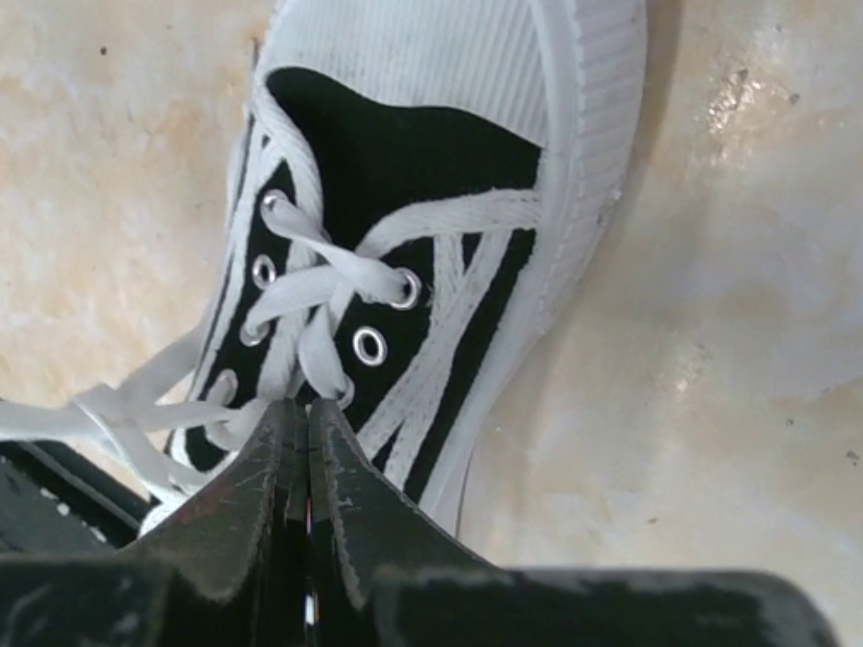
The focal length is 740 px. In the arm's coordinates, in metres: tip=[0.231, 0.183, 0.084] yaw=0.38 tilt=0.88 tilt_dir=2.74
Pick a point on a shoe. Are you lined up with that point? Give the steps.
Shoe: at (428, 164)
Where the gripper would land, going straight down: (361, 385)
Gap right in the picture ≈ 0.009 m
Gap up in the picture ≈ 0.048 m
Picture right, in the arm's axes = (cos(yaw), sin(yaw)) = (cos(0.38), sin(0.38)) = (0.929, 0.371)
Picture up, in the arm's axes = (-sin(yaw), cos(yaw)) = (-0.371, 0.929)
Move = gap right × picture right + gap up × picture up = 0.009 × (0.929, 0.371) + 0.048 × (-0.371, 0.929) = (-0.009, 0.048) m
Goal = tip + move = (0.231, 0.183) + (-0.009, 0.048) = (0.222, 0.231) m
Length of the move = √((-0.009)² + 0.048²) = 0.049 m
Lined up (within 0.02 m)? 0.049 ≥ 0.02, so no
